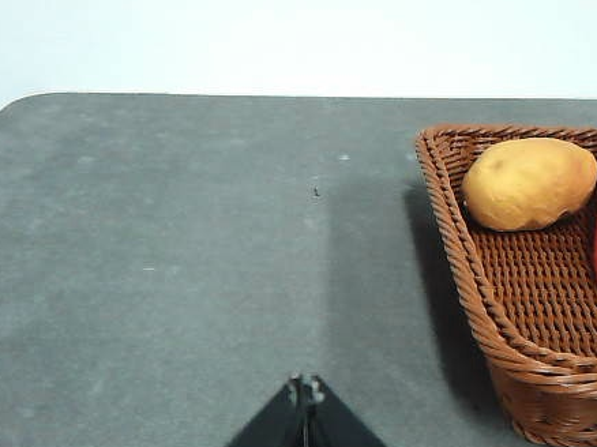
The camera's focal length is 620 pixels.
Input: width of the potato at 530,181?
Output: About 6.1 cm across.
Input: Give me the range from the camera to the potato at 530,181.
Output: Looks like 39.5 cm.
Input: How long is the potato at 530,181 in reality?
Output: Roughly 8.9 cm at its longest.
